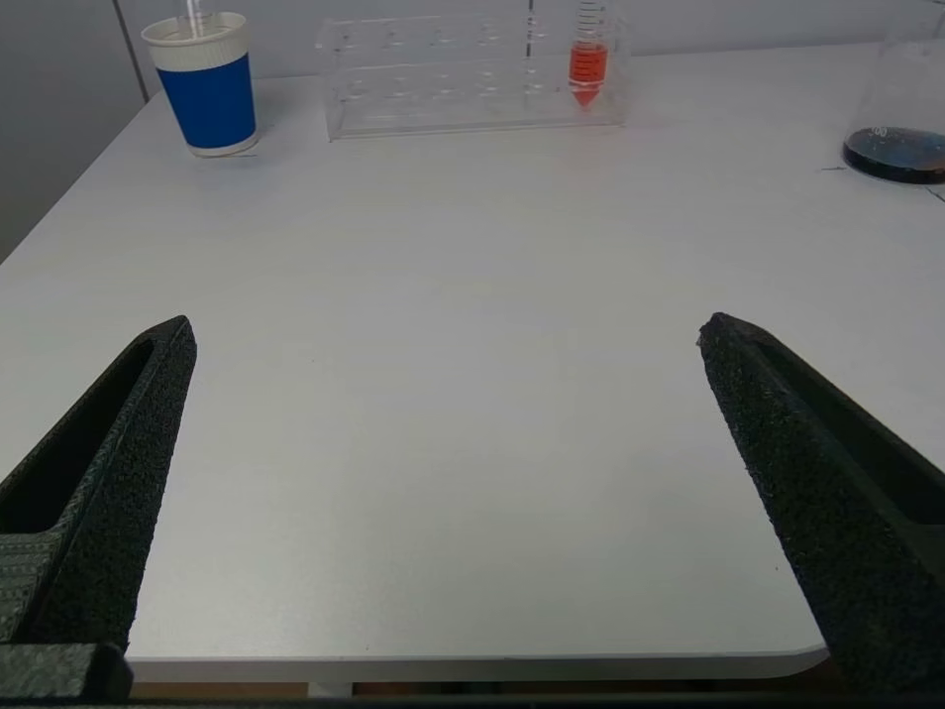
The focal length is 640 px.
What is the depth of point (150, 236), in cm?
42.8
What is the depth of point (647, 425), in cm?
26.9
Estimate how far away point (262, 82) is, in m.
0.65
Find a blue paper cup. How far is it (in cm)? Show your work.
Location: (199, 51)
Opposite edges: (165, 90), (250, 80)
Apparent size = sqrt((250 - 165)^2 + (90 - 80)^2) = 86 px
True size: about 6.4 cm
Distance = focal length * true size / apparent size = 640 * 6.4 / 86 = 47.6 cm
